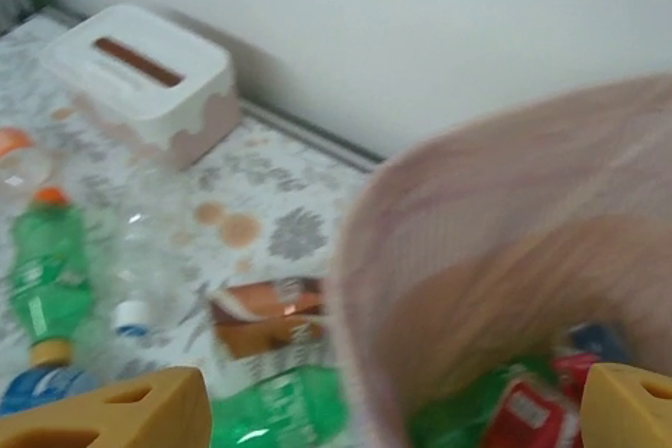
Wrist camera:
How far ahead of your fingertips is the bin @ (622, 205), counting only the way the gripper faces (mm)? ~207 mm
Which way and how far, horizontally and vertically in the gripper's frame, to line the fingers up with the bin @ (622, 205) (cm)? 13 cm to the right; 8 cm down
